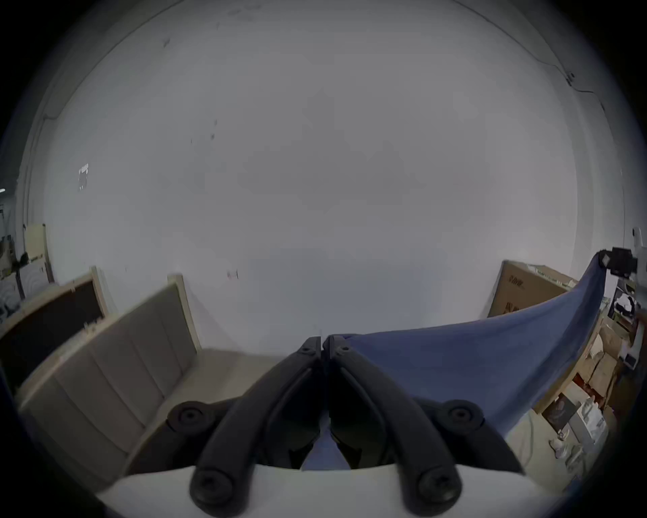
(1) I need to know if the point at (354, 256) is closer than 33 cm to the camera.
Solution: no
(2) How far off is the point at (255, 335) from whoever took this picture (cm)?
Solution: about 76.6 cm
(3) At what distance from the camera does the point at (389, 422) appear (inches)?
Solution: about 1.7 in
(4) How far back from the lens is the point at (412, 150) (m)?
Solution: about 0.578 m
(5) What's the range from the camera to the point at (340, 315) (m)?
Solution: about 0.743 m
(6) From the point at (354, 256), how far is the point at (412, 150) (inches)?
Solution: about 17.9 in
